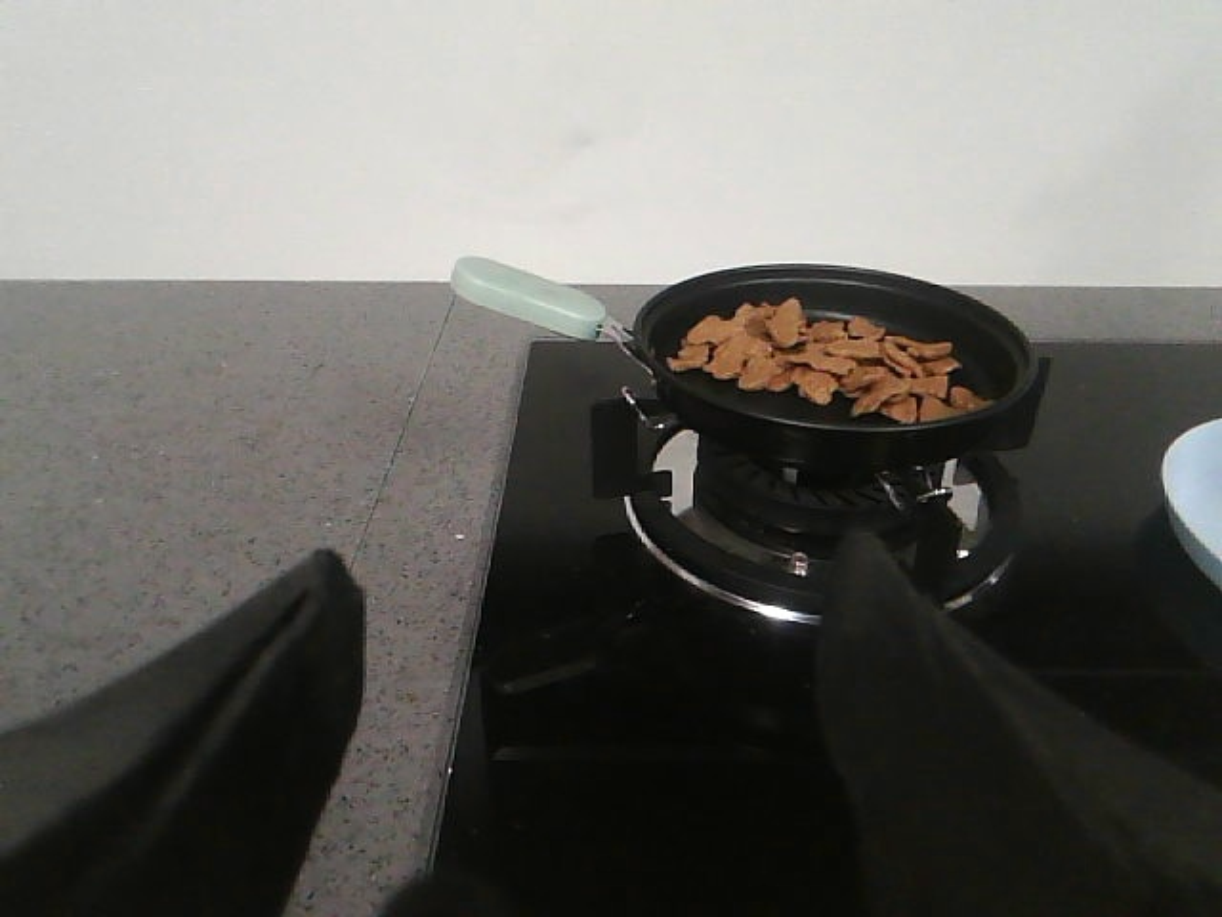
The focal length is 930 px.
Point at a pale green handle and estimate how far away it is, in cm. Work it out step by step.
Location: (529, 298)
Endpoints: (453, 273), (605, 324)
Size in pixels = sqrt((605 - 453)^2 + (324 - 273)^2) = 160 px
Real size ≈ 6.4 cm
Depth = focal length * real size / size in pixels = 930 * 6.4 / 160 = 37.2 cm
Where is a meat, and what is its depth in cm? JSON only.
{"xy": [823, 360], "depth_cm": 40.5}
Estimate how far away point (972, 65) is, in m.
0.604
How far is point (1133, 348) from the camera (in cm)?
58.9
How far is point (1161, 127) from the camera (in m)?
0.625
